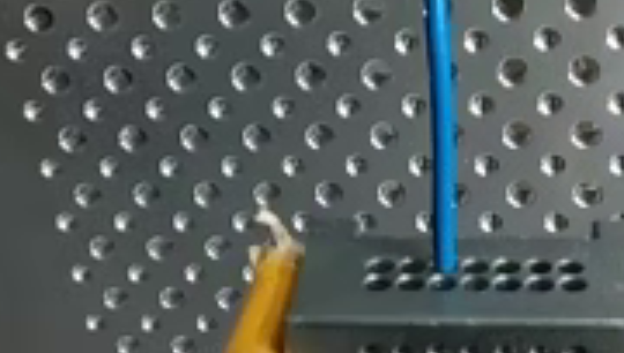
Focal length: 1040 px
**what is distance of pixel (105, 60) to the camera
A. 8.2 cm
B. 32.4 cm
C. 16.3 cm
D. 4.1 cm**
B

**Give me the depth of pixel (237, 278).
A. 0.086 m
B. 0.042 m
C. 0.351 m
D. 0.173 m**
C

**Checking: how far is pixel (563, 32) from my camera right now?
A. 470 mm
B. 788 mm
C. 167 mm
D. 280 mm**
D

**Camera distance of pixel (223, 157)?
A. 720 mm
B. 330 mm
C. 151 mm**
B

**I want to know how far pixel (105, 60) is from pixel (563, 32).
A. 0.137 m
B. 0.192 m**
A

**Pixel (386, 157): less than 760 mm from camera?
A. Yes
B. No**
A

